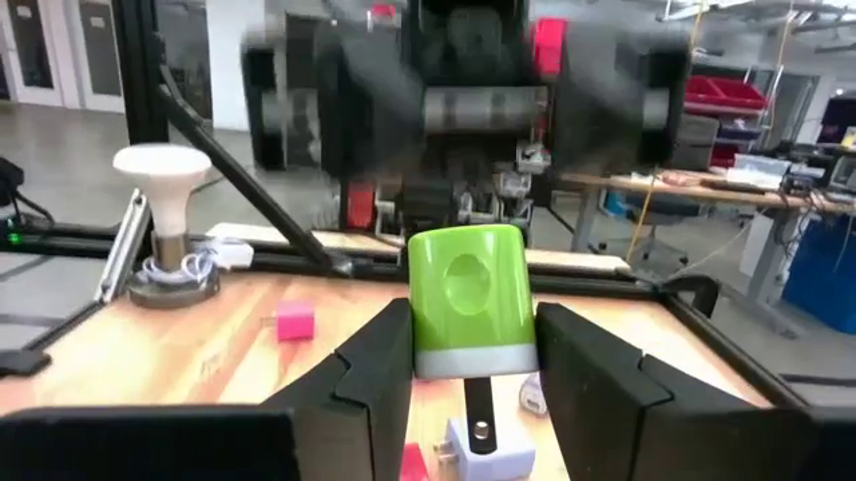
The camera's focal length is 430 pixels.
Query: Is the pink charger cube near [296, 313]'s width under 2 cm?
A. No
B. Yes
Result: A
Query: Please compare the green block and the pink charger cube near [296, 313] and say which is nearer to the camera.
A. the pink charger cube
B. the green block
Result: B
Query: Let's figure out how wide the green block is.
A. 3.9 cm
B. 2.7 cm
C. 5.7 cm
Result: B
